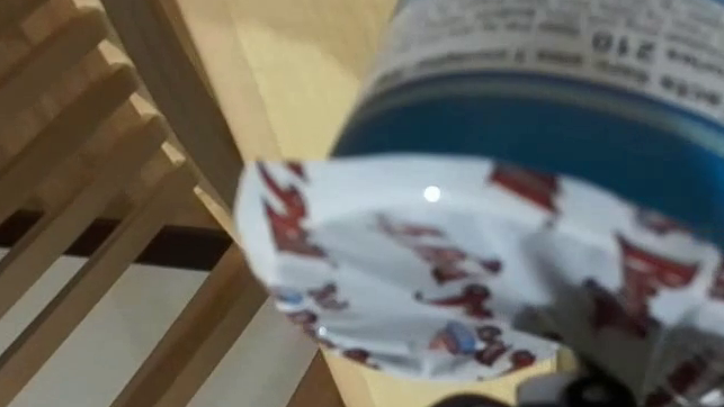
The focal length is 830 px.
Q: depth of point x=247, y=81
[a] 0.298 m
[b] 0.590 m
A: a
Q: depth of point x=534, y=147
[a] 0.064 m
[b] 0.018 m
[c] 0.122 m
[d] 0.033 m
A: c
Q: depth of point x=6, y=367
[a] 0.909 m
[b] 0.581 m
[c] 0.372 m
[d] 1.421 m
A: b
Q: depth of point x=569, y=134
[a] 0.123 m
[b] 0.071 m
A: a
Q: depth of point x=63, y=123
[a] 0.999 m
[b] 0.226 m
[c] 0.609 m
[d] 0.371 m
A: c
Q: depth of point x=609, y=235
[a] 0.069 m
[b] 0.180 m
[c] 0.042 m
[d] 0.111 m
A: d
